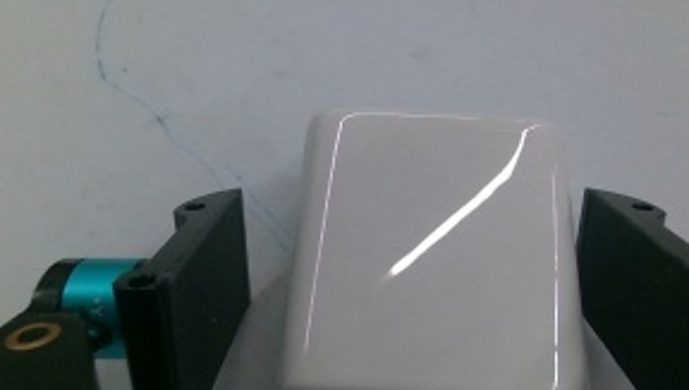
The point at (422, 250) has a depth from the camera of 3.0 in.
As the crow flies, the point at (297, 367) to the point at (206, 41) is 3.5 in.
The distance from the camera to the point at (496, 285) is 2.8 in.
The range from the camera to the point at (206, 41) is 5.1 in.
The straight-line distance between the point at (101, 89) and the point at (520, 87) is 3.9 in.
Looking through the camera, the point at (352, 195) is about 3.1 in away.
